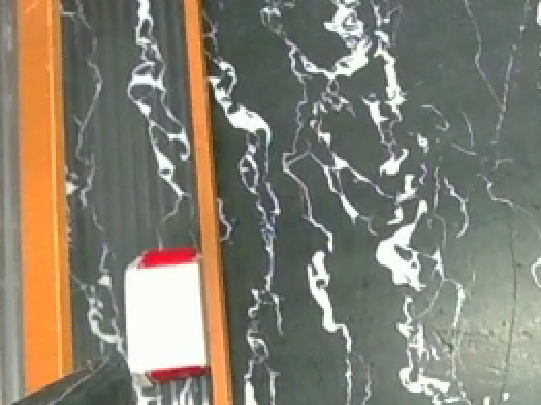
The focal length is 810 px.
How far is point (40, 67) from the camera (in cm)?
38.9
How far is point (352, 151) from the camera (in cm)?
53.3
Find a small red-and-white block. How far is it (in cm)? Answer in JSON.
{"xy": [164, 282], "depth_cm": 50.2}
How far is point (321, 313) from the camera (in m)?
0.514
